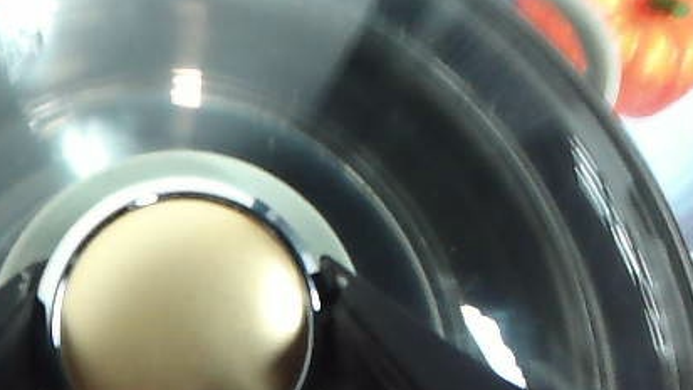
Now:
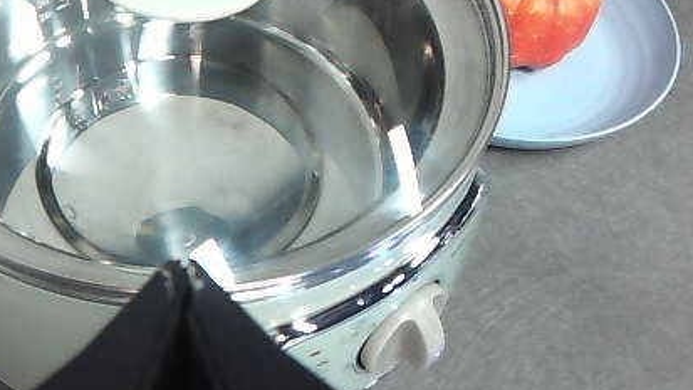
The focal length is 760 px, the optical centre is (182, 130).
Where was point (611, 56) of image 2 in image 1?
out of view
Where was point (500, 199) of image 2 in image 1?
hidden
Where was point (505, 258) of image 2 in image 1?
out of view
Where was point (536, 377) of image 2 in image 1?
out of view
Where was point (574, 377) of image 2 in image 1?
out of view
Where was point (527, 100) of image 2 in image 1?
hidden
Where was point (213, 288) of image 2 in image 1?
on the gripper
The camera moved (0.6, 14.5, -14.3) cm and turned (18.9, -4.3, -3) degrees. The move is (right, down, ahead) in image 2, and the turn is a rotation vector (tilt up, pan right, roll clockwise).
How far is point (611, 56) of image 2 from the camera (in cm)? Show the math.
Same point in image 1: out of view, so can't triangulate
Depth by eye ≈ 46.1 cm
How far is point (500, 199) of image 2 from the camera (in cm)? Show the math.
Same point in image 1: hidden, so can't triangulate
Depth by eye ≈ 40.6 cm
